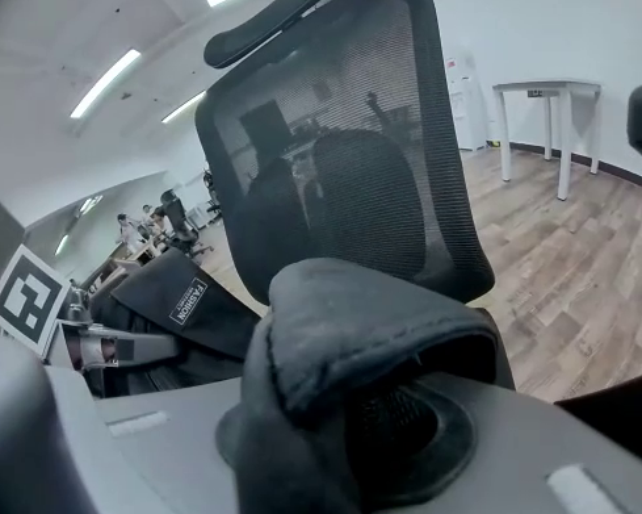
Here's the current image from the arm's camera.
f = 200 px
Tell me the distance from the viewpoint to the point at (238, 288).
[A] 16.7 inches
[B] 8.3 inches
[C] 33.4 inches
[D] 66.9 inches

D

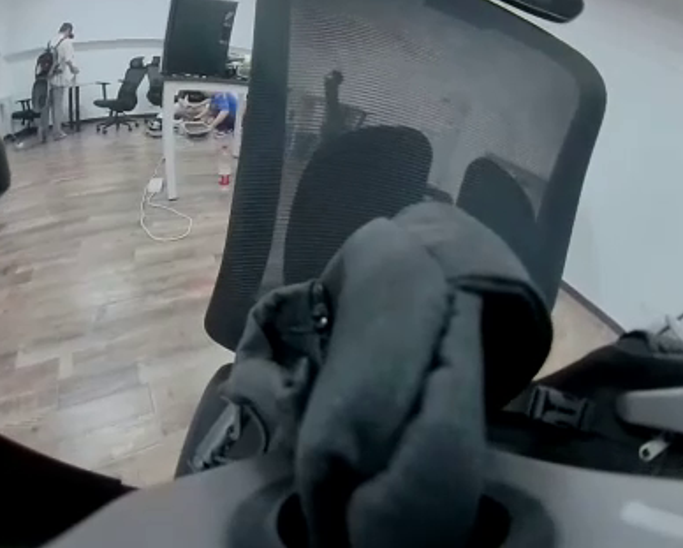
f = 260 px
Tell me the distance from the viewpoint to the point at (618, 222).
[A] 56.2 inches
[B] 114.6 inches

A

